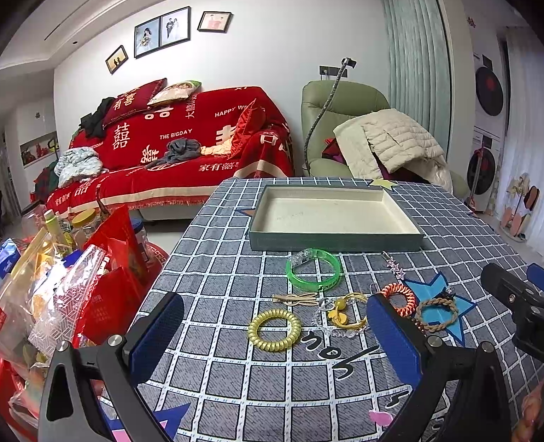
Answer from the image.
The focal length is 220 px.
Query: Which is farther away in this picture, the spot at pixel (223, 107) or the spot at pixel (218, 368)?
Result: the spot at pixel (223, 107)
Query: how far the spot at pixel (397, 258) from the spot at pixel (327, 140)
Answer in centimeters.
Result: around 113.7 cm
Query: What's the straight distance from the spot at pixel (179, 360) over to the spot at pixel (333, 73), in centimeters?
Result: around 215.0 cm
